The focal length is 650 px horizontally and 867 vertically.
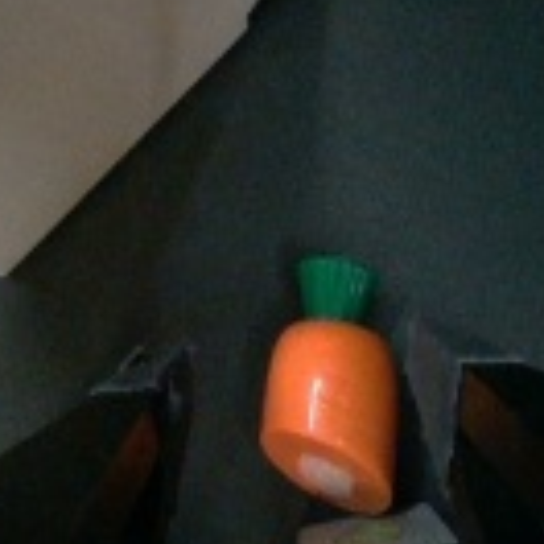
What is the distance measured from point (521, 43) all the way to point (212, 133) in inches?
3.45

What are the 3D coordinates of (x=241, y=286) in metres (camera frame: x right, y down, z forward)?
(-0.008, 0.003, 0.178)

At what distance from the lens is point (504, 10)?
0.588ft

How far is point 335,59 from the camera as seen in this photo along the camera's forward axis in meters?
0.181

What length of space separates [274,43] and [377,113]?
0.107 feet

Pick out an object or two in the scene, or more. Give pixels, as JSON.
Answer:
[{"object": "carrot", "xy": [323, 401]}]

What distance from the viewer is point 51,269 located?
18.2cm

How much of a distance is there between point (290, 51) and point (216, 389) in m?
0.073

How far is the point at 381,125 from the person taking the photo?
0.179 m

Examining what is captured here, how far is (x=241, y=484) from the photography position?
0.572 ft

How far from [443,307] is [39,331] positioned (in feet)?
0.365

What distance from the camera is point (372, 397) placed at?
15.2cm

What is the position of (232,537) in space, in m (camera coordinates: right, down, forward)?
(-0.010, 0.053, 0.173)

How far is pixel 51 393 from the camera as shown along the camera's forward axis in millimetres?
179

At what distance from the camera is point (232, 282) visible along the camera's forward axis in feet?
0.585
